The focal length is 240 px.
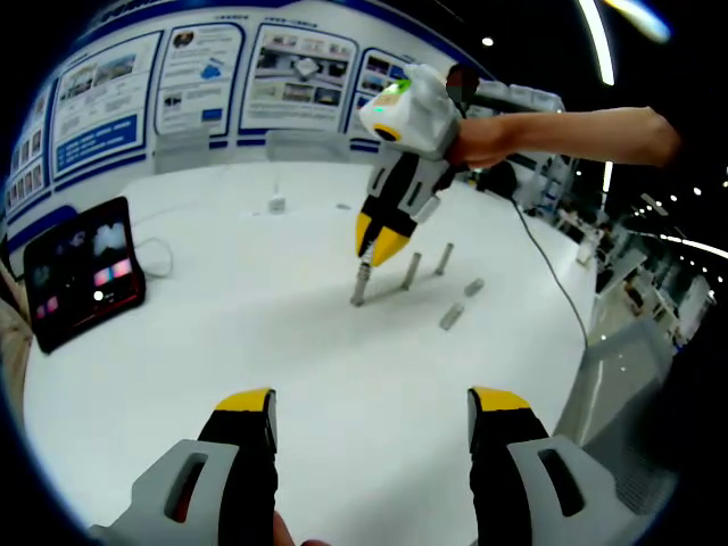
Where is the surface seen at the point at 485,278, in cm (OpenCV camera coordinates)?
(22.8, -0.2, 43.3)

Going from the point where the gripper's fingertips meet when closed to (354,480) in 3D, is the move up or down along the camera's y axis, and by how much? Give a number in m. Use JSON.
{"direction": "down", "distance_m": 0.094}

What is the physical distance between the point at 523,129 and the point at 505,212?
1.100 m

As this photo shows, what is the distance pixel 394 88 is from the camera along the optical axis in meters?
0.158

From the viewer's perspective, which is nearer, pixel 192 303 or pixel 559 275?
pixel 192 303

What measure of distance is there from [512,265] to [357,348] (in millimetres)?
473

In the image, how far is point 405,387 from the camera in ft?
0.713

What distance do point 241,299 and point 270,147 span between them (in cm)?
90.1

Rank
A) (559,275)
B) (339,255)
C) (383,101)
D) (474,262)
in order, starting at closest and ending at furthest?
(383,101) → (339,255) → (474,262) → (559,275)

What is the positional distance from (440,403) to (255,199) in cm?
55.9

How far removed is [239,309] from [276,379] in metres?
0.101

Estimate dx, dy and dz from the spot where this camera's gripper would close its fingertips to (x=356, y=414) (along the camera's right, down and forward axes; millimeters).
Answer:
(-13, 59, 70)

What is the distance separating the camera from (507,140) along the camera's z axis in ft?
0.635

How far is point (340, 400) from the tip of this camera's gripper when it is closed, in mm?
96

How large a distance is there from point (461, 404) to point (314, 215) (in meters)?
0.442

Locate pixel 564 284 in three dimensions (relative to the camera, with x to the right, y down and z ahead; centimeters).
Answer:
(57.2, 1.7, 53.1)

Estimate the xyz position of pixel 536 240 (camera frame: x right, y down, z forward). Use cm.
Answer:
(70.2, -16.0, 82.3)

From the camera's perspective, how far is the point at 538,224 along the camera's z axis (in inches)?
47.22

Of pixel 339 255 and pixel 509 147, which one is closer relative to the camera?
pixel 509 147

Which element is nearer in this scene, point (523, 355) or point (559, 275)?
point (523, 355)

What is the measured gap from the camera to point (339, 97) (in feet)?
5.756

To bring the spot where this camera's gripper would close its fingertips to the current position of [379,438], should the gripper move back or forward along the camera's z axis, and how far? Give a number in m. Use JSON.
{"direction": "forward", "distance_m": 0.055}

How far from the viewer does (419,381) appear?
225 millimetres

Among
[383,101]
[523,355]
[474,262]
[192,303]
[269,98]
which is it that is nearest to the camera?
[383,101]

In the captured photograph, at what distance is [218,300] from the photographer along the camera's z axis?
25.0 centimetres

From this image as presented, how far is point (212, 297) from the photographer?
25.0 centimetres

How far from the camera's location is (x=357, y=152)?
7.405ft
